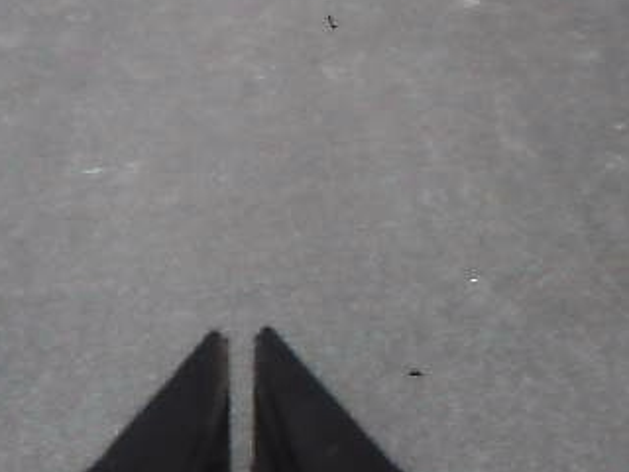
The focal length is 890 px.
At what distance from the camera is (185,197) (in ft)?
1.15

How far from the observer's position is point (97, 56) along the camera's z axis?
1.474ft

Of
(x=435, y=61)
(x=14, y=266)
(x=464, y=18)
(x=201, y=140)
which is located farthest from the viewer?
(x=464, y=18)

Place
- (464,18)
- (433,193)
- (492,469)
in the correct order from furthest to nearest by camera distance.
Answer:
(464,18) > (433,193) > (492,469)

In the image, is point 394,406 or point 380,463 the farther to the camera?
point 394,406

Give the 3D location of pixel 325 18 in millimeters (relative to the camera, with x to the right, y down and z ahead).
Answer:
(6, -117, 474)

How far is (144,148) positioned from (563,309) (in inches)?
7.20

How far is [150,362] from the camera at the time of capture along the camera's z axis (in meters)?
0.28

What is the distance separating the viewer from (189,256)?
0.32 m

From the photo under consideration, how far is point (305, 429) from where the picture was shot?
0.10 m

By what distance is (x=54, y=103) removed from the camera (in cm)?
41.2

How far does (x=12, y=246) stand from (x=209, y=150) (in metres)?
0.09

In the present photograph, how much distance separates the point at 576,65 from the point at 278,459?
365mm

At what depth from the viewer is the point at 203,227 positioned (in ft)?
1.10

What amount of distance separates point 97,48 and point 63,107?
61mm

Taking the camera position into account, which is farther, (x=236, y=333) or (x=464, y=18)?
(x=464, y=18)

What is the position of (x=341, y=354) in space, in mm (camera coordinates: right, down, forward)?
(8, 37, 286)

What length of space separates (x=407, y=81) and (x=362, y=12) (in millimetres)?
81

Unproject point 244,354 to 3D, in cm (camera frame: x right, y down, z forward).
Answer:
(-2.2, 3.7, 28.6)

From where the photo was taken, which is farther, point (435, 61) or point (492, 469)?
point (435, 61)

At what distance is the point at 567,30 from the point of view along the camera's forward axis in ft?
1.49

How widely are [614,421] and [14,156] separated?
0.840ft

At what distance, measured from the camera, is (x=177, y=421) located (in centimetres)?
9.7
